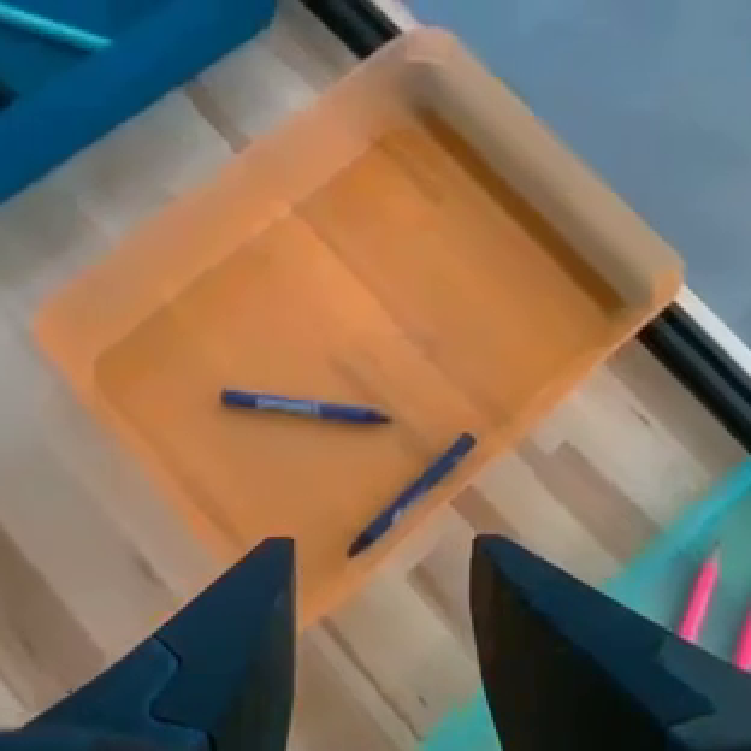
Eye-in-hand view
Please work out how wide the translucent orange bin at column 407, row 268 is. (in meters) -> It's about 0.265m across.
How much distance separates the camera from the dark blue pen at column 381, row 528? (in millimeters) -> Close to 393mm.
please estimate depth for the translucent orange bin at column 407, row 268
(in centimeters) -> 43.2cm, roughly.
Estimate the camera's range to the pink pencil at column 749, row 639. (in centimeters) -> The camera is 38.9cm from the pink pencil at column 749, row 639.
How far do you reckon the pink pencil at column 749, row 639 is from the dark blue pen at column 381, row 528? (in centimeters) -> I get 19.3cm.
